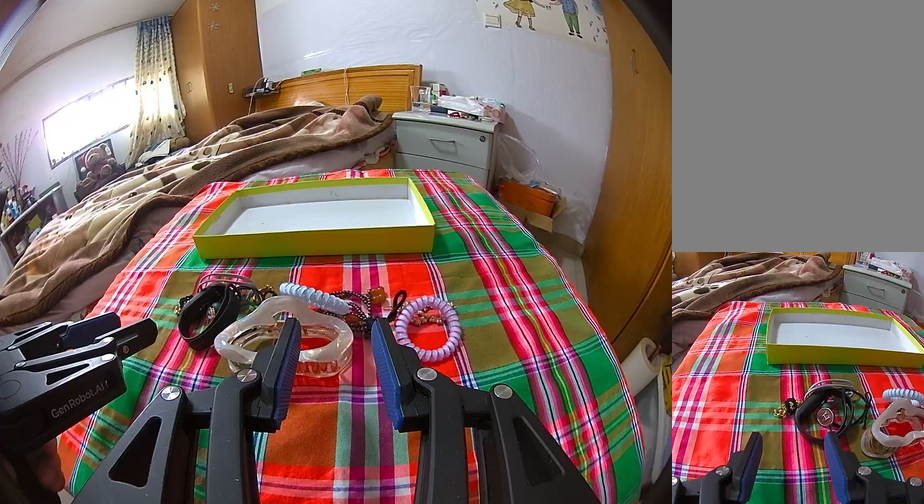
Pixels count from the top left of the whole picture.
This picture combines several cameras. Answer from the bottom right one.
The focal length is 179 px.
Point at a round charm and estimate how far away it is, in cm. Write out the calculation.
Position in the image: (824, 415)
Edge pixels: (820, 408), (831, 425)
Size in the image = sqrt((831 - 820)^2 + (425 - 408)^2) = 20 px
True size ≈ 2.1 cm
Distance = focal length * true size / size in the image = 179 * 2.1 / 20 = 18.8 cm
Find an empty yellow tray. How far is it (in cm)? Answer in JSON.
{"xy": [846, 358], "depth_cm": 24.8}
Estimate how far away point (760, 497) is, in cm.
13.0
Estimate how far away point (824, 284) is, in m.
0.788
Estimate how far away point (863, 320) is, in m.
0.351
